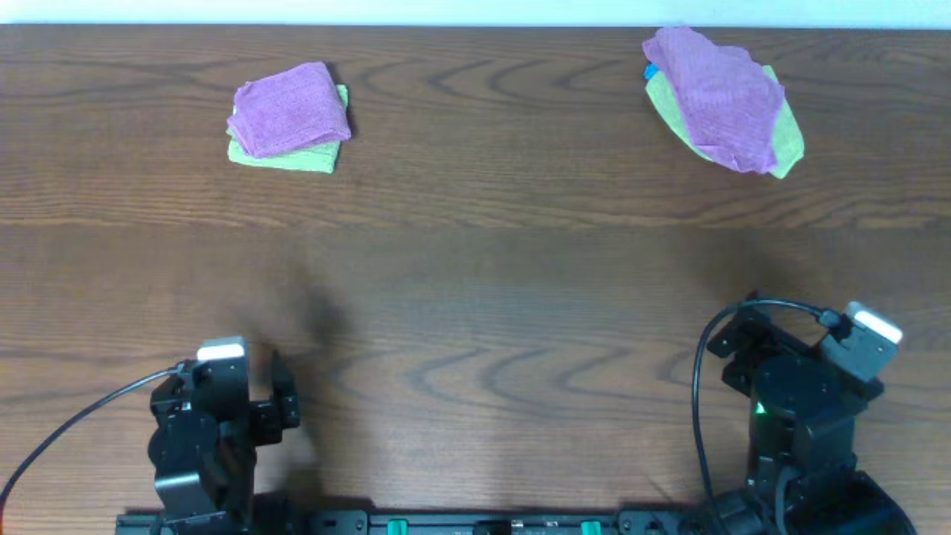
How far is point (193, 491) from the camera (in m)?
0.530
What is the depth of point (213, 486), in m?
0.552
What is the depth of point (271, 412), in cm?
67.5
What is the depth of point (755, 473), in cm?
53.1
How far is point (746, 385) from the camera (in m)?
0.618
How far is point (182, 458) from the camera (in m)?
0.538
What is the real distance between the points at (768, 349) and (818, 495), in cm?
12.8
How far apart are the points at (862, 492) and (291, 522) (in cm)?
52.3
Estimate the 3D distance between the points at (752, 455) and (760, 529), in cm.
18.2
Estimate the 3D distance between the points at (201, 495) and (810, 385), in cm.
46.8
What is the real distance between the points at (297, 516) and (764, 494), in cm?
46.6
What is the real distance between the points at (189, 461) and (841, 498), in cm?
49.7
